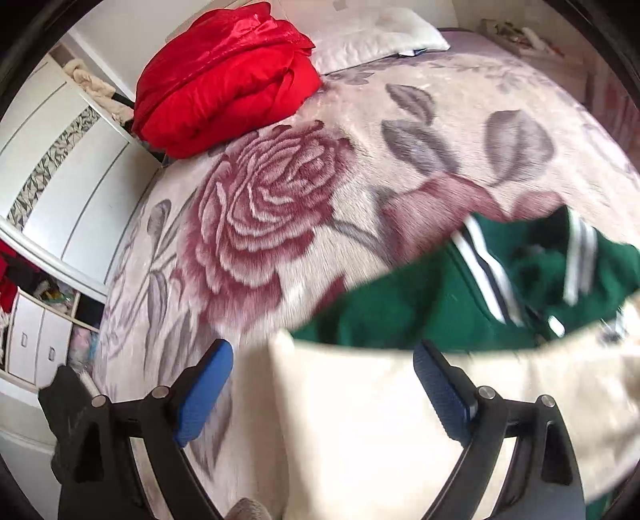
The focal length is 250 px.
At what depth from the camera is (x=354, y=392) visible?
20.3 centimetres

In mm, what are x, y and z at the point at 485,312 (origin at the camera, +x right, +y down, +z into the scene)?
(166, 40, 203)

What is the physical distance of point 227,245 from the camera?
17.03 inches

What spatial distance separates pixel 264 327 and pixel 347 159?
320 mm

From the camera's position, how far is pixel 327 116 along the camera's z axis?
510 millimetres

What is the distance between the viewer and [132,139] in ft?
3.639

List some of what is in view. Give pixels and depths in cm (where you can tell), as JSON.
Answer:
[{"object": "white pillow", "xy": [377, 33]}, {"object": "green varsity jacket", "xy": [404, 309], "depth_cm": 23.7}, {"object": "red bundled quilt", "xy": [224, 81], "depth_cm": 45.7}, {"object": "rose-patterned blanket", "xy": [260, 215], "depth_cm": 43.5}]

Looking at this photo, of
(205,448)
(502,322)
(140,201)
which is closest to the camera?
(502,322)

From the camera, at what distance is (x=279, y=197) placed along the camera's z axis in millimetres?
437

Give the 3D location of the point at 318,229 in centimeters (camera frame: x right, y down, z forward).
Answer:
(-0.3, -6.6, 36.5)

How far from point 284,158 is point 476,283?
17.69 inches

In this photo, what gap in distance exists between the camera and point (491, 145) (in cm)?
29.7

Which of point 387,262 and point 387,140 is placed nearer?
point 387,262

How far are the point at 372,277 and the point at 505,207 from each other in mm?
214

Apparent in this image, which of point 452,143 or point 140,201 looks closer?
point 452,143

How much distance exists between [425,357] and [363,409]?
0.423 ft

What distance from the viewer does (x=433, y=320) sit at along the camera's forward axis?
0.216 metres

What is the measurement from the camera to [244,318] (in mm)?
344
